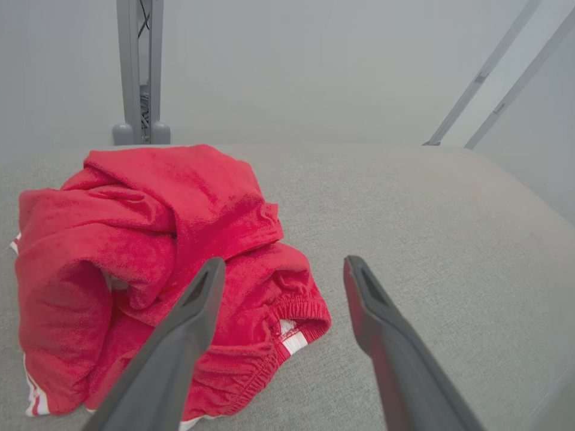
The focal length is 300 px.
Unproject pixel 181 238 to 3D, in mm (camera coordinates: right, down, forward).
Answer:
(-61, 13, 168)

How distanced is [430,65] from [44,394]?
1.099 metres

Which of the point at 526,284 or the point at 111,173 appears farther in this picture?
the point at 526,284

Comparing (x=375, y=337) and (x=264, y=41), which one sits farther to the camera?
(x=264, y=41)

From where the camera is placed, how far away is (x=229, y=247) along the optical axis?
19.8 centimetres

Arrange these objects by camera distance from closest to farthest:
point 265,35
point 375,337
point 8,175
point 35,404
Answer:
point 375,337 < point 35,404 < point 8,175 < point 265,35

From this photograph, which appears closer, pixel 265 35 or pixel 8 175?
pixel 8 175

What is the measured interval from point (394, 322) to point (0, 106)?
0.689 meters

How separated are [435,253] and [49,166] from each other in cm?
45.7

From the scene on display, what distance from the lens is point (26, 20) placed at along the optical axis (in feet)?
1.327

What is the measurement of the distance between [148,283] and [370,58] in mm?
813

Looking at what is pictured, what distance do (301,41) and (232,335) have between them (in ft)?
2.169

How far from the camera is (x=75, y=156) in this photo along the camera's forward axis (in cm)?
31.4

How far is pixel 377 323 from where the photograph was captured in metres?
0.079

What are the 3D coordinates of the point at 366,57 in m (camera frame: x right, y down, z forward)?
(0.205, -0.410, 0.761)

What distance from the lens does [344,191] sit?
40.9cm

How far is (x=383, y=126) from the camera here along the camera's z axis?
3.402 ft

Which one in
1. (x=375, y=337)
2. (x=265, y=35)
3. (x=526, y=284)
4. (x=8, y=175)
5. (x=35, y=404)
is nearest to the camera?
(x=375, y=337)

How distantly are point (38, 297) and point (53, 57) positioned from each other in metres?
0.514

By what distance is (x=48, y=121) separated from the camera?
1.736 ft

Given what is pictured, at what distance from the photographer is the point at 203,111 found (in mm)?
676

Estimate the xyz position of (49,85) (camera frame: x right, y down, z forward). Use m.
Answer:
(-0.416, -0.227, 0.487)

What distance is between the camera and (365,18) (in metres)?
0.673
